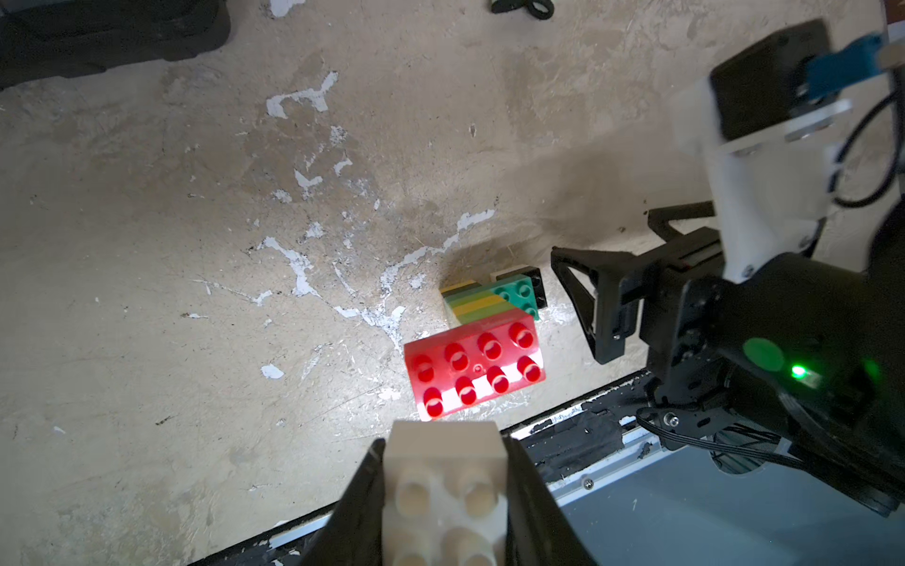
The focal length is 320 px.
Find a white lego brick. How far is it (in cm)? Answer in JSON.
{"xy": [444, 461], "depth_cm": 7.6}
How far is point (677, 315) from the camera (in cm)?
15.5
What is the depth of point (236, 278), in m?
0.26
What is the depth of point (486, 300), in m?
0.20
